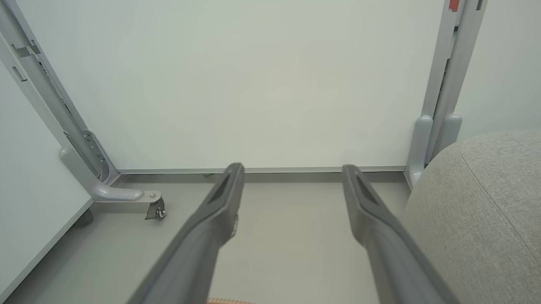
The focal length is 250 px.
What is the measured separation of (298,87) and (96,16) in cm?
49.8

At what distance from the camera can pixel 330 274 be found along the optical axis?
53.1 cm

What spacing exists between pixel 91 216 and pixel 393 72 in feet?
3.240

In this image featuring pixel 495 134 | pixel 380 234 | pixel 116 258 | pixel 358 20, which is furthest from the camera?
pixel 116 258

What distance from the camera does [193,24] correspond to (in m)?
0.570

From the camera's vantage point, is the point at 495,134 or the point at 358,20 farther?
the point at 358,20

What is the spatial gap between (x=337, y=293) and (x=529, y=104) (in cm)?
62.0

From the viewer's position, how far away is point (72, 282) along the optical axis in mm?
623

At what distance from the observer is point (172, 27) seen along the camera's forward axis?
22.95 inches

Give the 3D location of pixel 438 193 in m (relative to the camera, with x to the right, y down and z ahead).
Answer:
(0.233, 0.057, 0.325)

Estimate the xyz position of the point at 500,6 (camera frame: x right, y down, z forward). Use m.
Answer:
(0.442, -0.283, 0.446)

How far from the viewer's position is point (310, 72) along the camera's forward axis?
0.585m

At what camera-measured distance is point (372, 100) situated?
1.951ft

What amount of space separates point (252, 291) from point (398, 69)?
0.592m

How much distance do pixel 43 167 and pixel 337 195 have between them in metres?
0.797

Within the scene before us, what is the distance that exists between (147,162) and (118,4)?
0.459 metres

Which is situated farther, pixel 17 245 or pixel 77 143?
pixel 77 143

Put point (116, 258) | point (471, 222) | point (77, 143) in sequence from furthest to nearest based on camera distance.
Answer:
1. point (77, 143)
2. point (116, 258)
3. point (471, 222)

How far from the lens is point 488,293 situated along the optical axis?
207mm

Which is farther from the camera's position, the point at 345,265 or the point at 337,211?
the point at 337,211

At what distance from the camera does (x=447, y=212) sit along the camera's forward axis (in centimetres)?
29.4

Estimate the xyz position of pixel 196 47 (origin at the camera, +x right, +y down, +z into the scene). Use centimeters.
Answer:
(-17.2, -24.3, 60.0)

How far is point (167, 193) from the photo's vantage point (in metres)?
0.871
